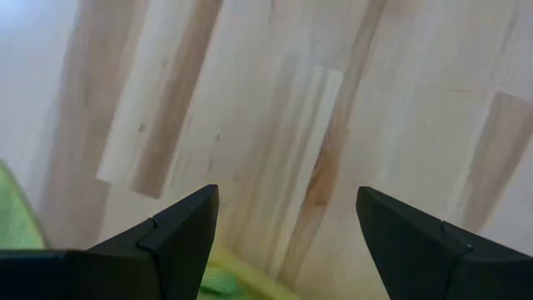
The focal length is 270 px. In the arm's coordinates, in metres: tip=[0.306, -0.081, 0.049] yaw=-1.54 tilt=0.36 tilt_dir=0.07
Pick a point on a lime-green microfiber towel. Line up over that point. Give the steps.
Lime-green microfiber towel: at (21, 237)
Going straight down, the gripper lands at: (287, 184)
Offset right in the picture: about -0.167 m
Offset up in the picture: about -0.032 m
Picture right, in the arm's axes = (cos(yaw), sin(yaw)) = (cos(-1.54), sin(-1.54)) = (0.031, -1.000)
Picture up, in the arm's axes = (-sin(yaw), cos(yaw)) = (1.000, 0.031)
Move = offset right * picture right + offset up * picture up = -0.167 * (0.031, -1.000) + (-0.032) * (1.000, 0.031) = (-0.037, 0.166) m
Target = tip + move = (0.306, -0.081) + (-0.037, 0.166) = (0.269, 0.085) m
Distance to move = sqrt((-0.037)^2 + 0.166^2) = 0.170 m
Lined up before the move (within 0.02 m)? 0.170 >= 0.02, so no
